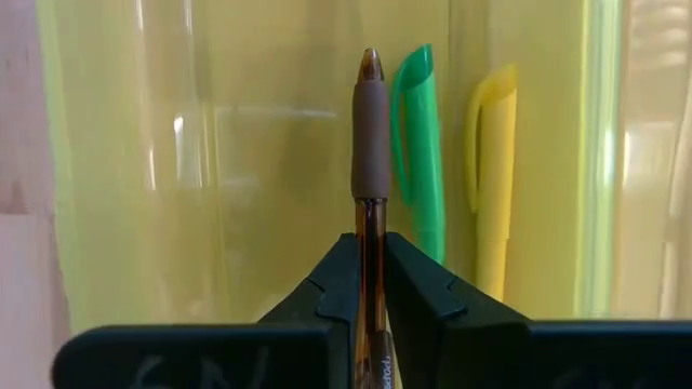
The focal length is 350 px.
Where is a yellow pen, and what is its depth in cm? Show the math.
Location: (493, 172)
Endpoints: (466, 181), (512, 183)
Apparent size = sqrt((512 - 466)^2 + (183 - 181)^2) = 46 px
True size ≈ 1.7 cm
Depth = focal length * true size / apparent size = 350 * 1.7 / 46 = 12.9 cm
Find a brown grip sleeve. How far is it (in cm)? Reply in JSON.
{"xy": [371, 129], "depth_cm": 10.1}
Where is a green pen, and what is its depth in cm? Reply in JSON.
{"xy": [416, 141], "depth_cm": 11.8}
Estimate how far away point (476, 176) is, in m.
0.130
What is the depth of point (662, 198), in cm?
13.8
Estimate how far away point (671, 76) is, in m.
0.134
